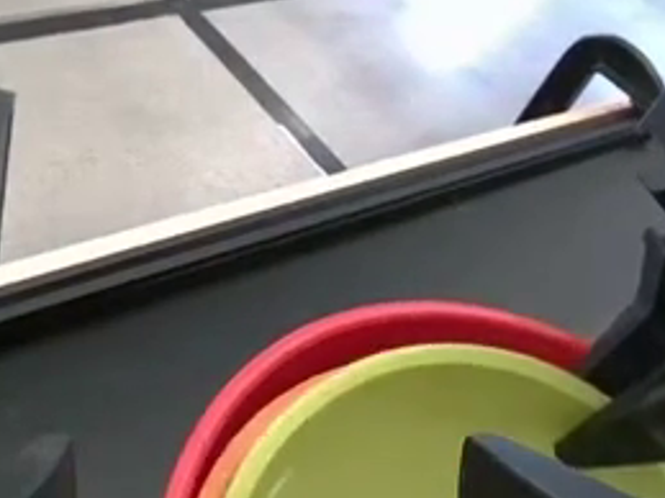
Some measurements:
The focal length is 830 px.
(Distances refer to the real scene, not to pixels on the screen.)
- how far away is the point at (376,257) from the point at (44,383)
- Approximately 0.2 meters.
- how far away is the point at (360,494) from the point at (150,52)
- Approximately 1.9 meters.
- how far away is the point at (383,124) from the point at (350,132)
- Approximately 0.1 meters.
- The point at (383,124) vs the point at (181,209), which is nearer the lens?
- The point at (181,209).
